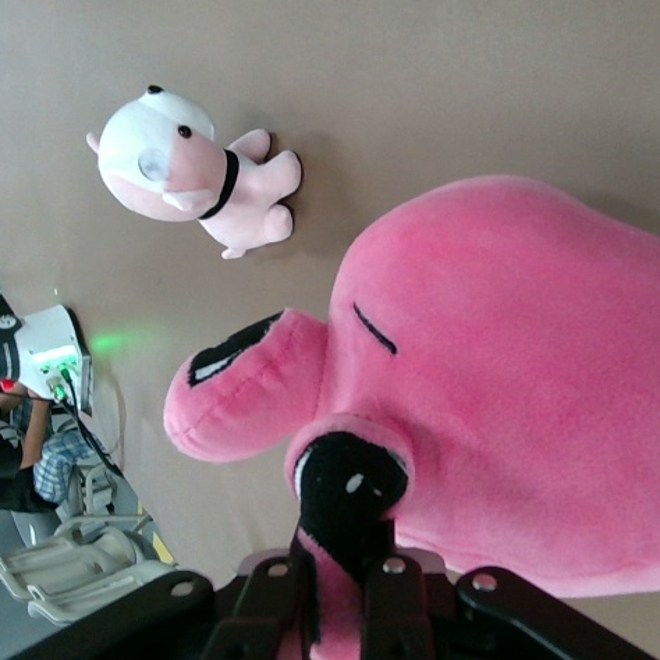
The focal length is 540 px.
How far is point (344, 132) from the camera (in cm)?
49.1
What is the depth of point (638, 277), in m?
0.181
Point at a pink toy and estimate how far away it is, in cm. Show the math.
Position in the image: (163, 165)
Edge pixels: (108, 123), (292, 219)
Size in the image = sqrt((292 - 108)**2 + (219 - 123)**2) = 208 px
True size ~ 18.3 cm
Distance from the camera = focal length * true size / size in the image = 540 * 18.3 / 208 = 47.5 cm
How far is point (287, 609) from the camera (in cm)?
10.1
